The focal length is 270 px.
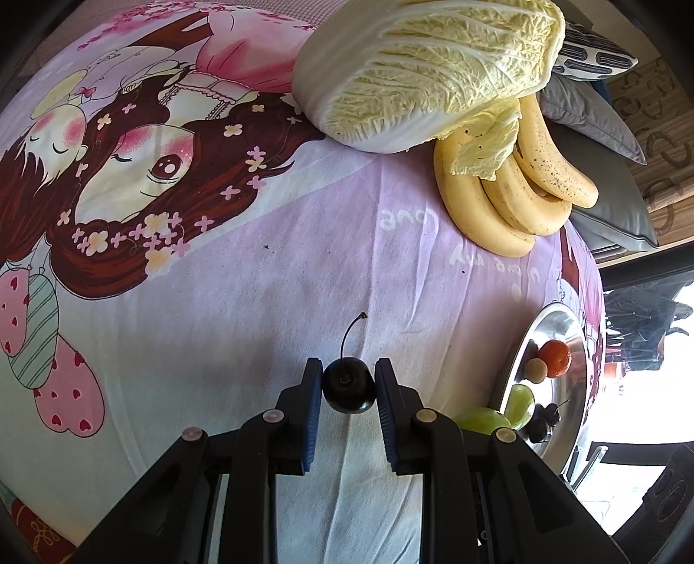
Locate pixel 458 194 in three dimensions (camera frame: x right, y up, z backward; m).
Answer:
(0.083, 0.077, -0.174)

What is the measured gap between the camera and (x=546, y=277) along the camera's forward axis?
25.9cm

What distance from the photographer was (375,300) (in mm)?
161

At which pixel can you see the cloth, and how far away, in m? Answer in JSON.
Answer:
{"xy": [269, 313], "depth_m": 0.137}

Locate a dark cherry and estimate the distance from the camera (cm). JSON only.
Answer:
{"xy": [348, 387], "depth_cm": 11.5}

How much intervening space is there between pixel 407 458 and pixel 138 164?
206mm

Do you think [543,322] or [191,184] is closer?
[191,184]

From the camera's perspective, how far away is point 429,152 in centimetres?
20.4

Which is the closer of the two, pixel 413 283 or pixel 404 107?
pixel 404 107

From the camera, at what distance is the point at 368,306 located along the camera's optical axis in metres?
0.159

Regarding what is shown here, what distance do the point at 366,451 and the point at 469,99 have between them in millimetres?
205

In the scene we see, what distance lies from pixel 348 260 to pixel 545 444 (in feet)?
1.085

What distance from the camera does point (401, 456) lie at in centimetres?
6.6

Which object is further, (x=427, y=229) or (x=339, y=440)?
(x=427, y=229)

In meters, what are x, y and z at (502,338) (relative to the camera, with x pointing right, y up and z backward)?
(0.138, -0.035, -0.204)

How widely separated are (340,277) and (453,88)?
4.78 inches

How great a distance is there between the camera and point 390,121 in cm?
12.5

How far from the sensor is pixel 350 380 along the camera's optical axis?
0.383ft

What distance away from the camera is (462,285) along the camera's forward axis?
19.4cm
